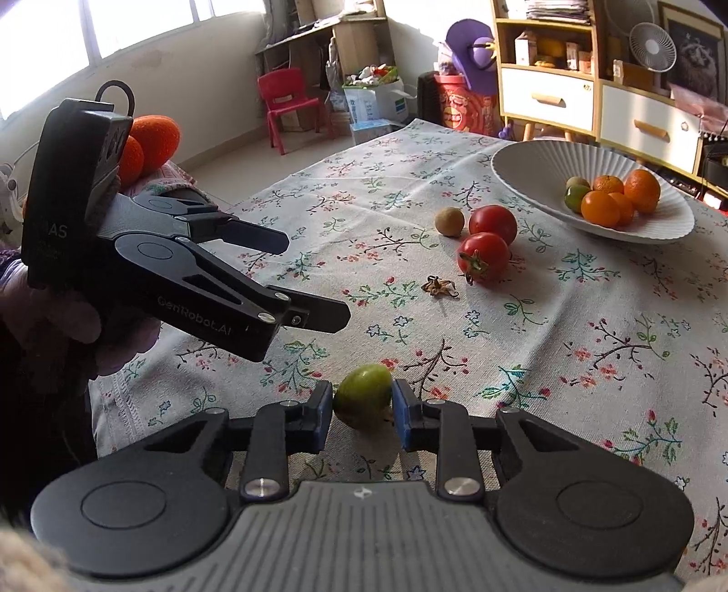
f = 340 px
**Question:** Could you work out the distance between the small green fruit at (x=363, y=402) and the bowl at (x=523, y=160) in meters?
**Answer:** 0.292

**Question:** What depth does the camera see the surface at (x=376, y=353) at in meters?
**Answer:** 0.193

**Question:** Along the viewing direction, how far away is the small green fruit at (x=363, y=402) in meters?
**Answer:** 0.134

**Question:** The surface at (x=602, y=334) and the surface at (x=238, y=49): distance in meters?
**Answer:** 2.567

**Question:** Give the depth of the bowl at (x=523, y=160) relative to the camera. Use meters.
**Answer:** 0.288

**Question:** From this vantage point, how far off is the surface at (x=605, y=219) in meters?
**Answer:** 0.213

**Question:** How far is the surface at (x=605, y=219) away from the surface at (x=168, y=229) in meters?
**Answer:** 0.302

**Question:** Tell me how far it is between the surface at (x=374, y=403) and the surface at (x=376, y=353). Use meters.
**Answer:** 0.060

